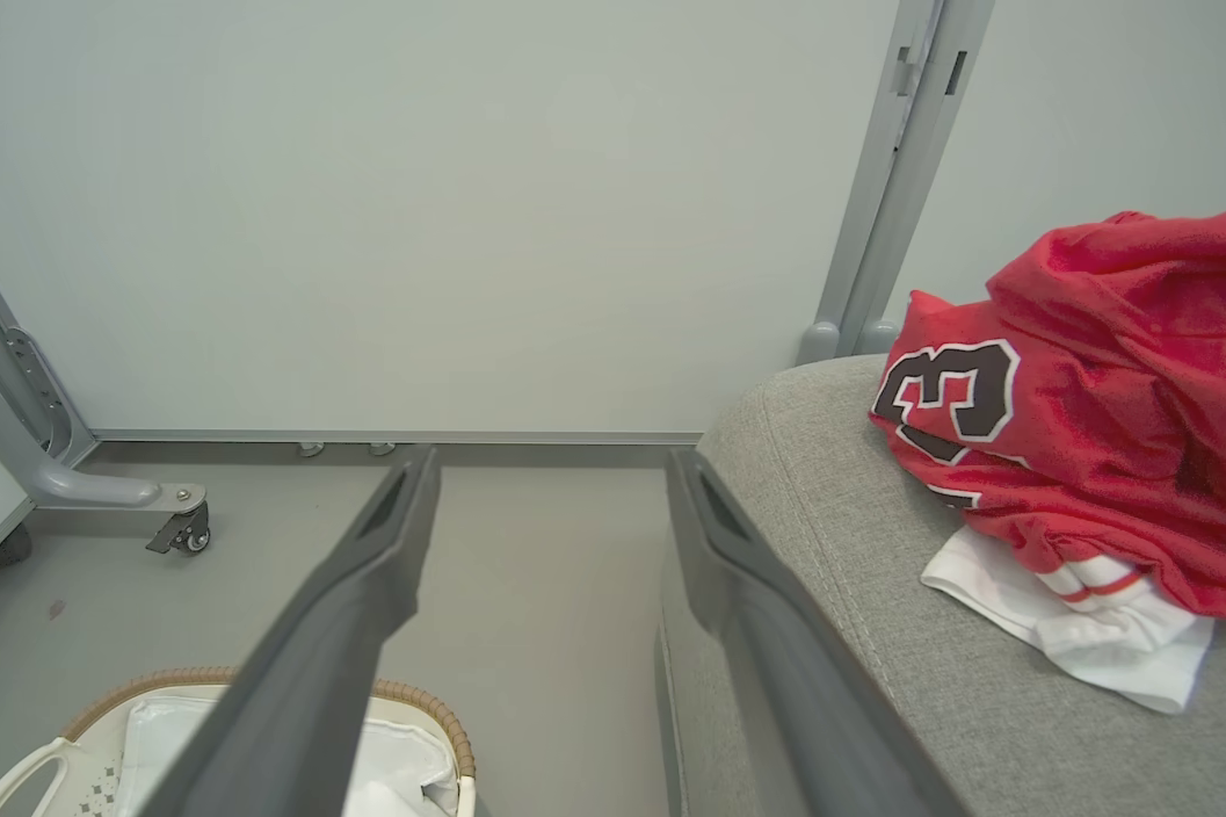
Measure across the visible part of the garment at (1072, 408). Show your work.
True size: about 13.8 cm
Edge pixels: (1072, 228), (1072, 606)
Apparent size = 606 - 228 = 378 px
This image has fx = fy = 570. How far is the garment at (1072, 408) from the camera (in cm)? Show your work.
Depth = focal length * true size / apparent size = 570 * 13.8 / 378 = 20.8 cm
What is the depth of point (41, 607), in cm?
64.5
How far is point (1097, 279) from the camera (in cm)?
18.6
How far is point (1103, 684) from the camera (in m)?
0.181
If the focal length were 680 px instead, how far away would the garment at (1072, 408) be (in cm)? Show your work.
Depth = focal length * true size / apparent size = 680 * 13.8 / 378 = 24.8 cm
